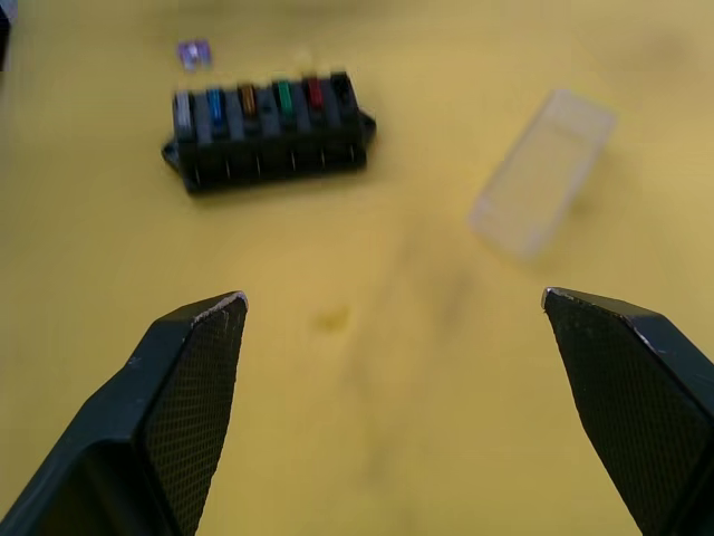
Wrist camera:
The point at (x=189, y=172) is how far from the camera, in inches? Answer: Estimated at 8.3 in.
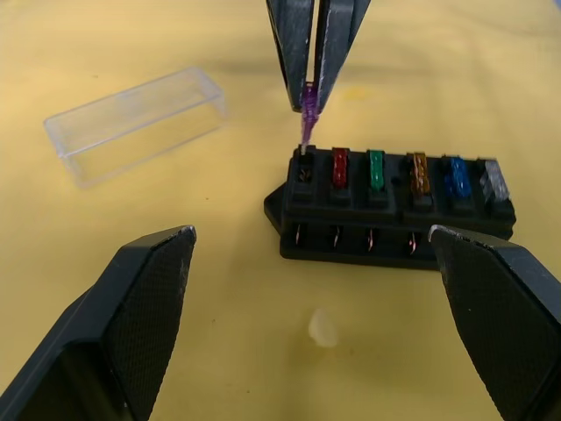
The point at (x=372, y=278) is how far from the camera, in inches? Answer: Estimated at 5.9 in.
